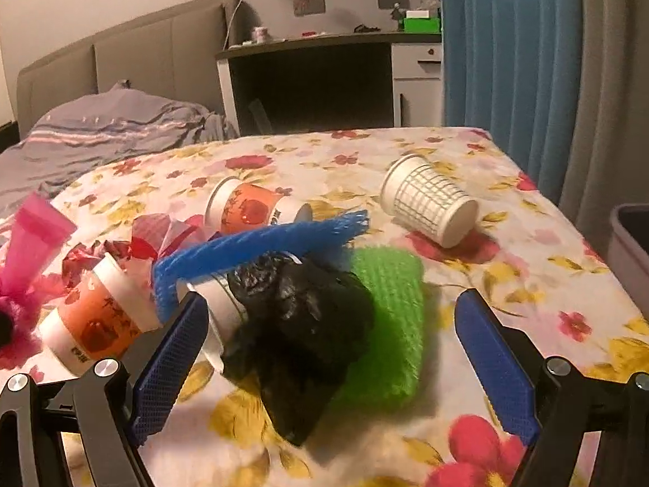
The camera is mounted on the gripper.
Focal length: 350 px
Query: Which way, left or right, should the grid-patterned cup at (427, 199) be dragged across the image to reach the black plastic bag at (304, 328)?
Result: left
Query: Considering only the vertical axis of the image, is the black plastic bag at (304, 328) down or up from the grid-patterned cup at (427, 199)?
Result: down
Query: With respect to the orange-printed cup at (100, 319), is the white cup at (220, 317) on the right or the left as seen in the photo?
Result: right
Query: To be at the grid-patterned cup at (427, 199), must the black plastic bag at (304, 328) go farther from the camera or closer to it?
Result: farther
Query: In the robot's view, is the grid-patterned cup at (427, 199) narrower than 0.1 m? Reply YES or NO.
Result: YES
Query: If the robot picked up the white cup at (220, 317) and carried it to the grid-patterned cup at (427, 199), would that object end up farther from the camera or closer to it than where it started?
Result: farther
